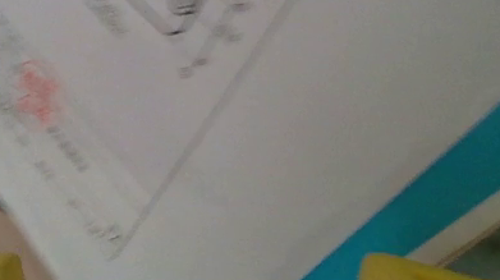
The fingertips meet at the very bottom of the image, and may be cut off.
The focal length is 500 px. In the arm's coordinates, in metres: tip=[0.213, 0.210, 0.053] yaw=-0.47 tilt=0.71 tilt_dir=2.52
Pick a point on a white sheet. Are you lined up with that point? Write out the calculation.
White sheet: pixel (288, 44)
Going straight down, the gripper lands at: (292, 196)
Gap right in the image ≈ -0.004 m
Gap up in the image ≈ 0.036 m
Image right, in the arm's axes = (cos(yaw), sin(yaw)) = (cos(-0.47), sin(-0.47)) = (0.892, -0.453)
Image up, in the arm's axes = (-sin(yaw), cos(yaw)) = (0.453, 0.892)
Move = gap right · image right + gap up · image up = -0.004 · (0.892, -0.453) + 0.036 · (0.453, 0.892) = (0.013, 0.034) m
New position = tip + move = (0.213, 0.210) + (0.013, 0.034) = (0.226, 0.244) m
Length of the move = √(0.013² + 0.034²) = 0.036 m
Lined up (within 0.02 m)? 0.036 ≥ 0.02, so no
